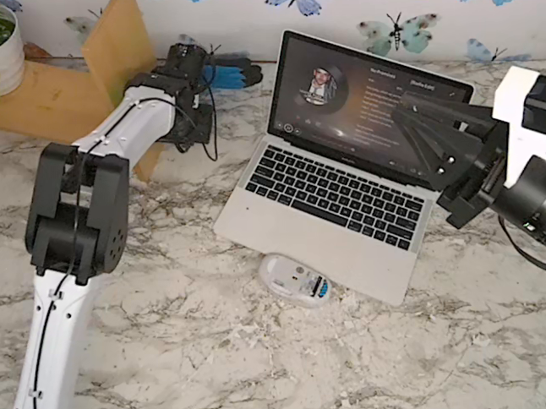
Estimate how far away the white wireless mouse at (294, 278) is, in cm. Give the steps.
Actual size ≈ 10.8 cm
Edges: (260, 264), (329, 292)
Apparent size = sqrt((329 - 260)^2 + (292 - 264)^2) = 74 px
Focal length ≈ 640 px
Depth = focal length * actual size / apparent size = 640 * 10.8 / 74 = 93.4 cm
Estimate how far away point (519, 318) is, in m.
0.912
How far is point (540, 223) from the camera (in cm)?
49.8
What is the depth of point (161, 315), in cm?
91.5
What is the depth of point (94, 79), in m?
0.880
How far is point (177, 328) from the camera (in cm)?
90.3
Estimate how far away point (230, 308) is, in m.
0.922
